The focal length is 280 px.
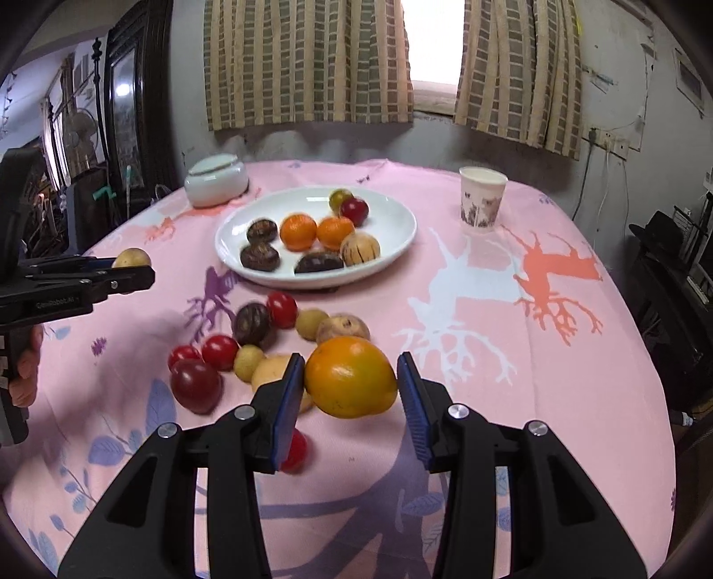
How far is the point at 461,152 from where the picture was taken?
34.42 inches

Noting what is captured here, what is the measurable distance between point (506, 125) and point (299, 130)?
80.6 cm

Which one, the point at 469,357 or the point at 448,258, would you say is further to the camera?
the point at 448,258

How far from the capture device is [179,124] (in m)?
1.088

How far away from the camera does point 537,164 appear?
0.781m

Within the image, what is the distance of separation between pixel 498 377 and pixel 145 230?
0.591 m

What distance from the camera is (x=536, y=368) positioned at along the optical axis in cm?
18.4

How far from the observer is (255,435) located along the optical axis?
0.223 ft

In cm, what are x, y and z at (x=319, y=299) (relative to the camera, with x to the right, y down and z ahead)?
(-3.3, 0.8, 26.8)

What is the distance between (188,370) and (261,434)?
13.1cm

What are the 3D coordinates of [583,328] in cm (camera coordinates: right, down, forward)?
(23.2, 3.8, 20.3)

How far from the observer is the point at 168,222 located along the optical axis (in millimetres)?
433

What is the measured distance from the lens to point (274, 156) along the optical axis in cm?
109.9

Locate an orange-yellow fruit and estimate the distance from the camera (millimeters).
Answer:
[350, 377], 105 millimeters

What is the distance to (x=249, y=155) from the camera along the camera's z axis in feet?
3.689

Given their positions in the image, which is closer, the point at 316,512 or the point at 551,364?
the point at 316,512

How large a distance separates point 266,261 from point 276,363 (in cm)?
13.9

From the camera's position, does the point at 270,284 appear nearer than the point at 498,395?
No
